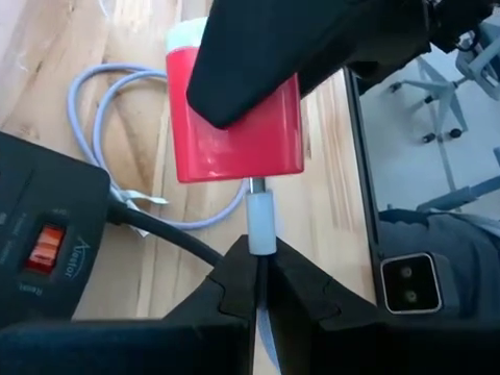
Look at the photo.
1. In a depth map coloured red for near and blue for far, would the black power strip be bluer than the red charger?
yes
2. If the orange rocker switch and the red charger exchange spots in this image, where does the orange rocker switch sit relative to the red charger, left or right?
right
3. If the orange rocker switch were pushed straight toward the red charger, which way would it move from the camera's view, left or right?
right
4. Pushing it toward the image centre, which direction does the black power strip go: left or right?
right
5. Would a stick that only spans the distance from the camera to the black power strip be long enough to touch the red charger from the camera?
yes
